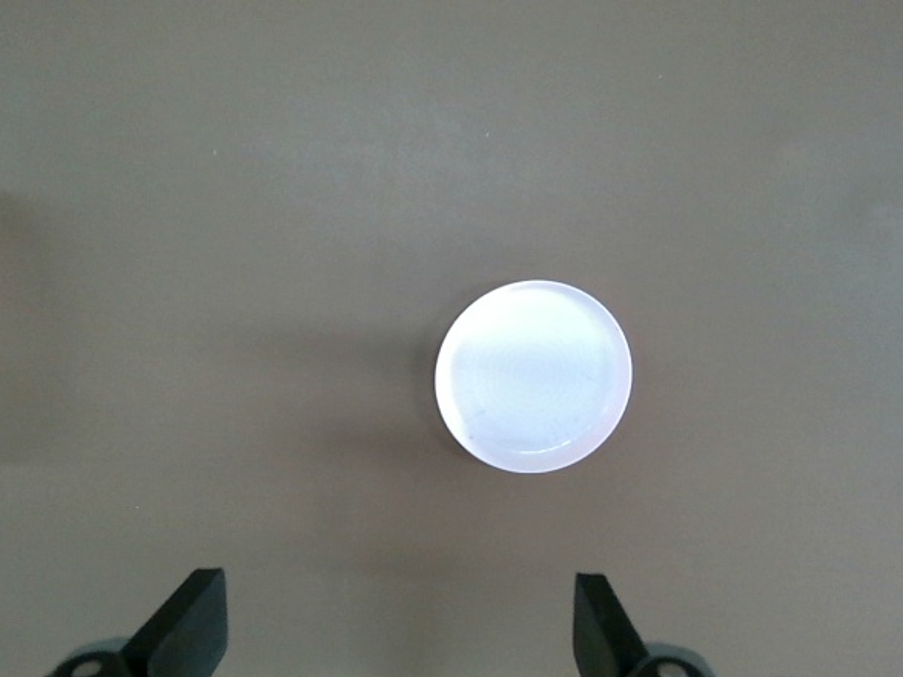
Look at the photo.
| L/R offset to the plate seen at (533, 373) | right by 10.0 centimeters |
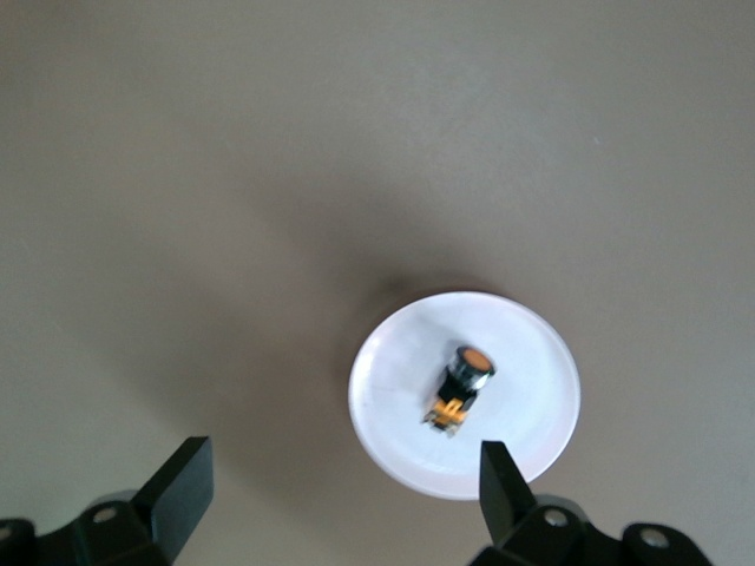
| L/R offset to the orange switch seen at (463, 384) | right by 7.5 centimeters |
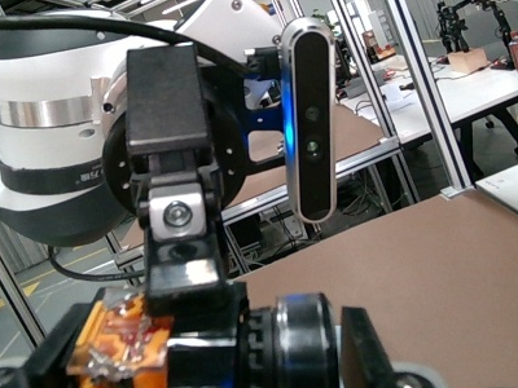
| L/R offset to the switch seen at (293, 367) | right by 2.0 centimeters |
